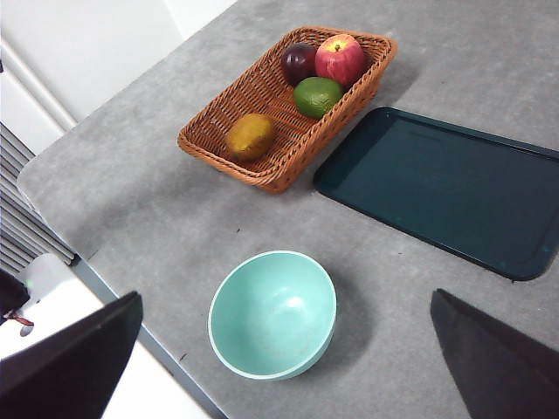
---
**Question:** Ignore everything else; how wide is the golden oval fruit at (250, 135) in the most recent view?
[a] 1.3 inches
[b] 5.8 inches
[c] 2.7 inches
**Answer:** c

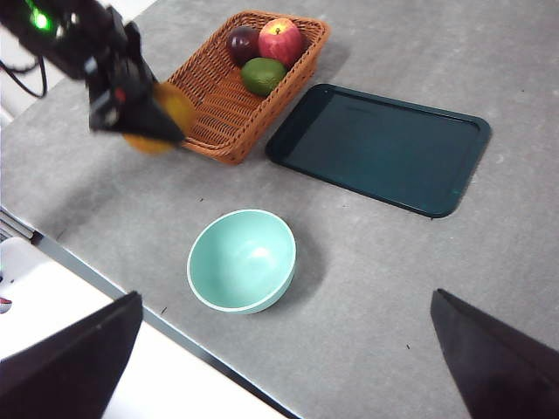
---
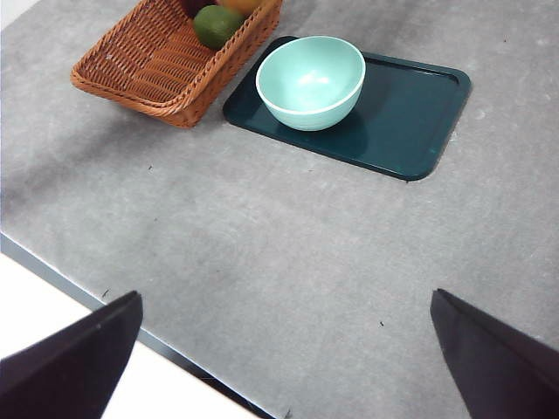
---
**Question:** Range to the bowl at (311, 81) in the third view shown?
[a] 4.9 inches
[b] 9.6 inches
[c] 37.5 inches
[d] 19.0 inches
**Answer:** d

